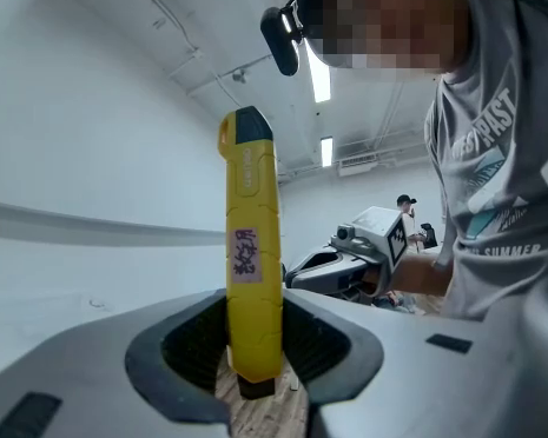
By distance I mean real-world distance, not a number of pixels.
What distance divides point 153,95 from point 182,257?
1467mm

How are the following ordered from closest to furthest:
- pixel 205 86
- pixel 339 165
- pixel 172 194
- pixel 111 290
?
pixel 111 290 < pixel 172 194 < pixel 205 86 < pixel 339 165

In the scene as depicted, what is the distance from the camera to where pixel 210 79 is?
4.831 feet

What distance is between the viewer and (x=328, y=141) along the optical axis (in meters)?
2.65

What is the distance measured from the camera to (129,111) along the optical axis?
2.867 ft

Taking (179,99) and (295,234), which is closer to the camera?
(179,99)

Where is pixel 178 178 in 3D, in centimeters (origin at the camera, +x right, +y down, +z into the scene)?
(-80.7, -33.8, 134.5)

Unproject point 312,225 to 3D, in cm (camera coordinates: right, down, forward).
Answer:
(99.8, 17.3, 456.8)

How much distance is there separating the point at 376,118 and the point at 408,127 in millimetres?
1103

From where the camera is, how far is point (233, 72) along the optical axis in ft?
4.30

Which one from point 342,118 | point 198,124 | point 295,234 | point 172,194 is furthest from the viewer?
point 295,234

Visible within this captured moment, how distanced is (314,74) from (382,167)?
368.7cm

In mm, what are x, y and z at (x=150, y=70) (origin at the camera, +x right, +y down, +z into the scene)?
(-1072, -1315, 1022)

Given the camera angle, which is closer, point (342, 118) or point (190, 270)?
point (190, 270)

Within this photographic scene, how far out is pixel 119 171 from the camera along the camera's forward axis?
0.83 metres

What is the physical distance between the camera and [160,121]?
117.5 centimetres

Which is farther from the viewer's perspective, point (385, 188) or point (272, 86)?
point (385, 188)

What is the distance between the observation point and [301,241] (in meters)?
4.61

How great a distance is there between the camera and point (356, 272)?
0.21 metres

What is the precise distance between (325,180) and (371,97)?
246.3 centimetres

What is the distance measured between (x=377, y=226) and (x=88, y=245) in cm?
130.7

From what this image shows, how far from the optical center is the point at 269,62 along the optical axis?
5.103 feet

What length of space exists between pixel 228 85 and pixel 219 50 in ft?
1.55
